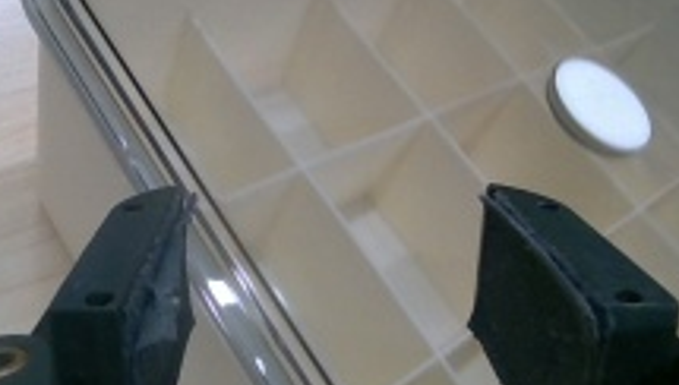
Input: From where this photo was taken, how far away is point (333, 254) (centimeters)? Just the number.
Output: 20
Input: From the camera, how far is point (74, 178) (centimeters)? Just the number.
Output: 17
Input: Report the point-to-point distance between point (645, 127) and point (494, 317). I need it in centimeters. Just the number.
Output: 15
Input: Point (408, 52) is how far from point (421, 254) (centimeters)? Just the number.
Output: 9
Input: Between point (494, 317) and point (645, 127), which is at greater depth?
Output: point (645, 127)
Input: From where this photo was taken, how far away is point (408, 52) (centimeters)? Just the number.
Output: 30
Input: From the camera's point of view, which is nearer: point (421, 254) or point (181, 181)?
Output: point (181, 181)
